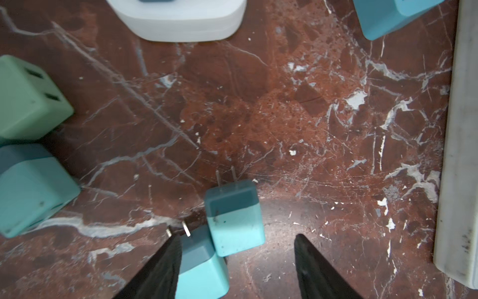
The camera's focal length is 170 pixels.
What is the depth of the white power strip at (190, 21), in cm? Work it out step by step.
True size ≈ 8.6 cm
Edge pixels: (122, 21), (241, 21)
Size in the image = 241 − 122 = 119 px
Distance = focal length × true size ÷ size in the image = 170 × 8.6 ÷ 119 = 12.3 cm
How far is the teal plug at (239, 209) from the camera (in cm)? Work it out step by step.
True size ≈ 4.0 cm
Edge pixels: (206, 216), (259, 205)
Size in the image = √((259 − 206)² + (216 − 205)²) = 54 px
Distance = focal length × true size ÷ size in the image = 170 × 4.0 ÷ 54 = 12.6 cm
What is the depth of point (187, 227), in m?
0.148
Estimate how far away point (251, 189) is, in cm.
12.7
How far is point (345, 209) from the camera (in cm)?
16.5
